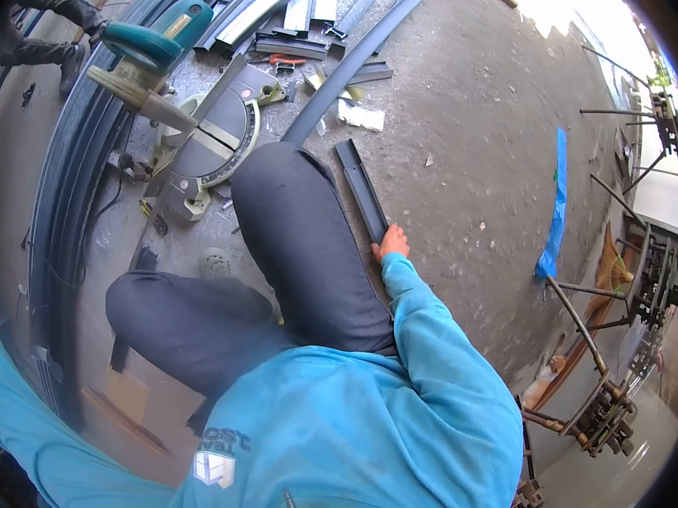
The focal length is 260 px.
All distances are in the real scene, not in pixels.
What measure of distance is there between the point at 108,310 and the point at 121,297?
0.041 m

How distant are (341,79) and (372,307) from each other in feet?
1.910

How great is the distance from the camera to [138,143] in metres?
0.593

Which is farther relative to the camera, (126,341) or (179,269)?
(179,269)

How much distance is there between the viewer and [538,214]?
0.841 m

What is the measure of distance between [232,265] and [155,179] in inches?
13.04

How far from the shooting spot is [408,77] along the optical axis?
26.29 inches

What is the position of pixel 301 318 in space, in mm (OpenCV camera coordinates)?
(-52, 92, 362)

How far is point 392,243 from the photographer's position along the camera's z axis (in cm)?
67.4

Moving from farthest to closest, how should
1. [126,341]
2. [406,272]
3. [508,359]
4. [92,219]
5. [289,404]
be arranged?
[508,359] → [92,219] → [406,272] → [126,341] → [289,404]

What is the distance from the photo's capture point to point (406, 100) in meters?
0.688

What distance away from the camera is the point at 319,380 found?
31.2cm

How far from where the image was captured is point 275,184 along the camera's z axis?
0.906 feet

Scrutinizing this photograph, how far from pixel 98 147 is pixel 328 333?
2.721ft

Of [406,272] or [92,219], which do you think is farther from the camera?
[92,219]

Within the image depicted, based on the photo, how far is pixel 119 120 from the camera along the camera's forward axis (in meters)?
0.495

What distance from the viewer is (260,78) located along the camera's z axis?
1.821 ft

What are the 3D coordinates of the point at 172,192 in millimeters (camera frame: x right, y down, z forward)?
(-449, -171, 589)

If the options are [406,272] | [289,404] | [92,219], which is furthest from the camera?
[92,219]

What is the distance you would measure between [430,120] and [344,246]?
2.048 ft

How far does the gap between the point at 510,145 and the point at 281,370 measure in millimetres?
1020

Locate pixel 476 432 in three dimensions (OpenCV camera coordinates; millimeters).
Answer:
(113, 140, 149)

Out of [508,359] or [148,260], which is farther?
[508,359]
